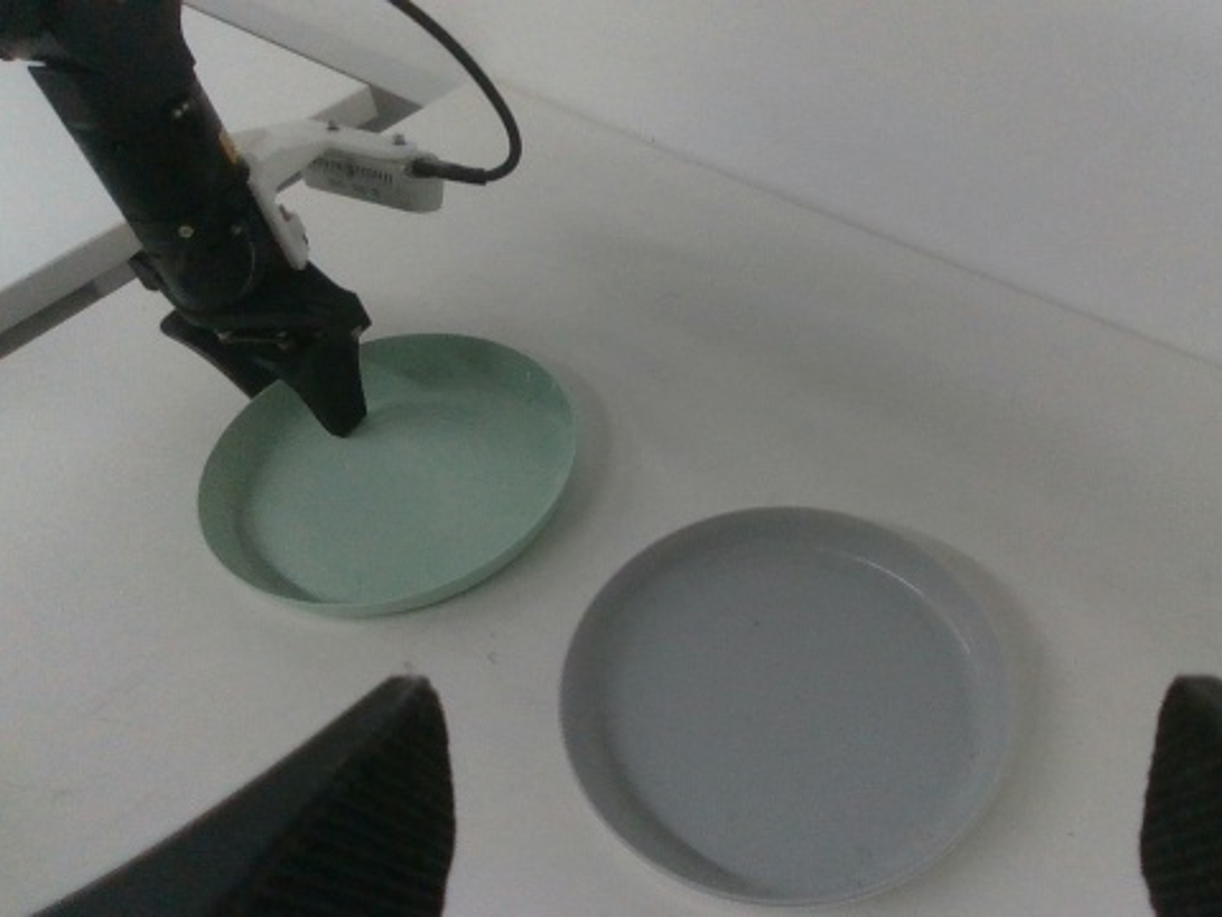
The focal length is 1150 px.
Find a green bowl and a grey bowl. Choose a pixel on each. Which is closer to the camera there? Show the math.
Green bowl: at (395, 472), depth ≈ 58.9 cm
Grey bowl: at (790, 701), depth ≈ 48.9 cm
Depths: 48.9 < 58.9
Closer: grey bowl
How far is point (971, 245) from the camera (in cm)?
68.9
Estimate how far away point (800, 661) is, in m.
0.503
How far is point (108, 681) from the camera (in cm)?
51.3
